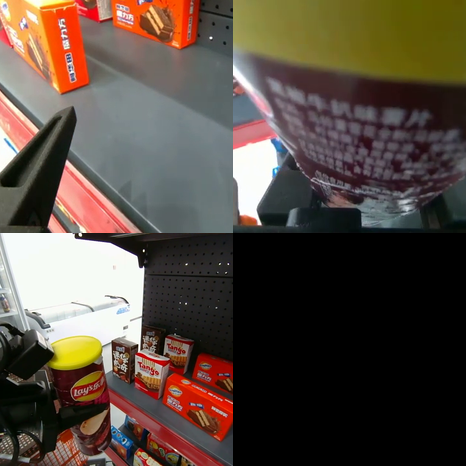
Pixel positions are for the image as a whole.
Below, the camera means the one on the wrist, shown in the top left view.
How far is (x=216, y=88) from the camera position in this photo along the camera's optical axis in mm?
305

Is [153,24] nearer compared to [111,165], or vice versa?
[111,165]

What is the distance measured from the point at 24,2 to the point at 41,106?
12.5cm

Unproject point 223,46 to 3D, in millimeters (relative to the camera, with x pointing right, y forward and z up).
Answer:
(193, 410, 126)

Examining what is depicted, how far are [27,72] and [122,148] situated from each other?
0.725 ft

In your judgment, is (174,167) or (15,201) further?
(174,167)

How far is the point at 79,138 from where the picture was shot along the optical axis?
25.2 centimetres

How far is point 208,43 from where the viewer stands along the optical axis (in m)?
0.433

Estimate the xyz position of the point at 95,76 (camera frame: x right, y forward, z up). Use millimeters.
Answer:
(-28, 353, 58)

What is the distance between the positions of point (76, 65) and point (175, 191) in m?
0.206

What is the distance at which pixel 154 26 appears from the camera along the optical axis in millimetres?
463

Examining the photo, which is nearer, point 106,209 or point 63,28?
point 106,209

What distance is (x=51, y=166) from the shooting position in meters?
0.095

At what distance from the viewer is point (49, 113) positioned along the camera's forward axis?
29.3 centimetres

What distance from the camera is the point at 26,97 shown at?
1.074ft

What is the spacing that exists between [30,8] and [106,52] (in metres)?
0.151

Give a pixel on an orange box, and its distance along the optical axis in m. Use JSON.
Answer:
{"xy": [43, 42], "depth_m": 0.303}

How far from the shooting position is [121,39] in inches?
18.95
